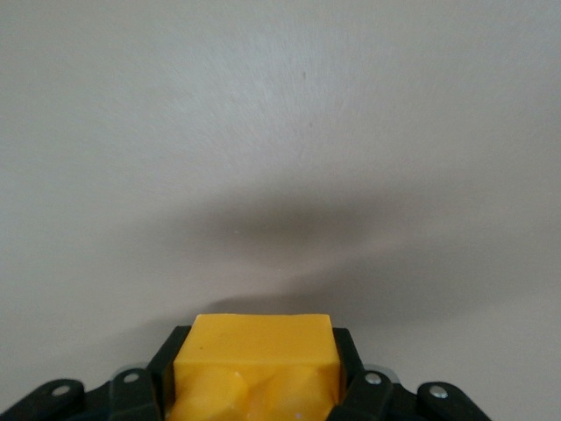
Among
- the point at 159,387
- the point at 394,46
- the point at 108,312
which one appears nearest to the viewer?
the point at 159,387

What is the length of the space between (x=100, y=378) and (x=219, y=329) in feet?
0.37

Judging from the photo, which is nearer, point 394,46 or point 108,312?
point 394,46

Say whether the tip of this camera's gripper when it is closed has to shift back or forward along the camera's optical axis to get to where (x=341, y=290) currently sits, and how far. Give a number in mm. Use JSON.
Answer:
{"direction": "forward", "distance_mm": 33}

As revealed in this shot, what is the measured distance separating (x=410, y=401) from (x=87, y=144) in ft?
0.62

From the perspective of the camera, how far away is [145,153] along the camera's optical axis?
18.1 centimetres

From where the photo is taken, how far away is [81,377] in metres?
0.20

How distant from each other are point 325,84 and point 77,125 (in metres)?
0.13

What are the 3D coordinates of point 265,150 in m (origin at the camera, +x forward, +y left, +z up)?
(0.182, 0.010, 0.034)

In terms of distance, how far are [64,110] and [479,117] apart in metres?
0.22

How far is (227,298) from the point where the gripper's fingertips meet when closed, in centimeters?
4.1

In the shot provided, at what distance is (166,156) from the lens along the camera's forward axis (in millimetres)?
181

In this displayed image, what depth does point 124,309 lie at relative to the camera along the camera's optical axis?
0.640ft

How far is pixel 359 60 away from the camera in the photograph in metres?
0.17

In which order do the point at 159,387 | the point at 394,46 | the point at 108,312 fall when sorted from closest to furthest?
the point at 159,387, the point at 394,46, the point at 108,312

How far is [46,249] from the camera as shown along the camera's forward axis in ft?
0.62

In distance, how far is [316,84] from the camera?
6.97 inches

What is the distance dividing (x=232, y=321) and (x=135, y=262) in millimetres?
77

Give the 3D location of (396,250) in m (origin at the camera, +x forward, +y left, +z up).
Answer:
(0.194, -0.065, -0.021)

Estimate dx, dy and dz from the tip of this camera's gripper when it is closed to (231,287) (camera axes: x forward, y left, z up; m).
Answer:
(0.030, 0.019, 0.021)

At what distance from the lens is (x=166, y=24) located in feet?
0.56

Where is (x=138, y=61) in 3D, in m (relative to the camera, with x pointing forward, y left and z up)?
(0.173, 0.074, 0.078)

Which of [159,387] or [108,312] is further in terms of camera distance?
[108,312]

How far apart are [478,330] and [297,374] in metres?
0.14

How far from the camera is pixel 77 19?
16.9 centimetres

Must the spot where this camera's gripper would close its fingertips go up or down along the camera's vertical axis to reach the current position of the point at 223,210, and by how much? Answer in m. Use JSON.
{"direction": "up", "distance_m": 0.065}

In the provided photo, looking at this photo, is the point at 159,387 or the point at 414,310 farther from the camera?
the point at 414,310
